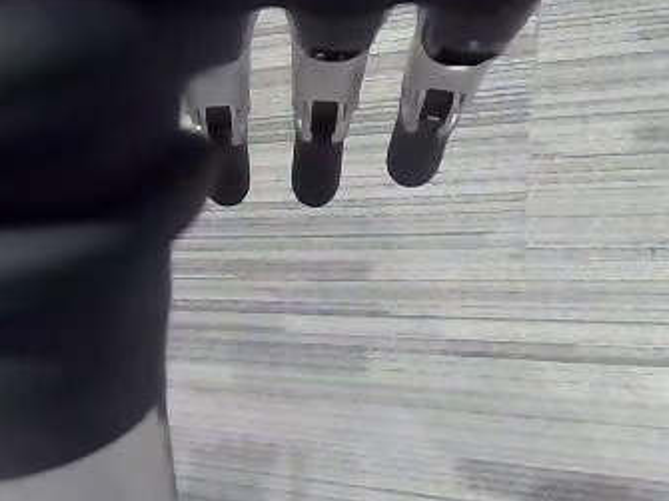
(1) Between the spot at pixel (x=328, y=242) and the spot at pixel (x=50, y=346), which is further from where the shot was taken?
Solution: spot at pixel (x=328, y=242)
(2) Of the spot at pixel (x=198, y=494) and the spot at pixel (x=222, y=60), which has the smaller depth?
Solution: spot at pixel (x=222, y=60)
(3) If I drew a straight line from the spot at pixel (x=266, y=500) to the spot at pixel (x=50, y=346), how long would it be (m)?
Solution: 0.626
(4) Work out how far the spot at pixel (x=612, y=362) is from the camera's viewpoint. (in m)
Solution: 0.584
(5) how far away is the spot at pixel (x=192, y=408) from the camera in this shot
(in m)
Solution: 0.667
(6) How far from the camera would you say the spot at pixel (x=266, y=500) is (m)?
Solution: 0.611
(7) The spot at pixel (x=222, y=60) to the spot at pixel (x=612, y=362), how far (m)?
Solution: 0.596
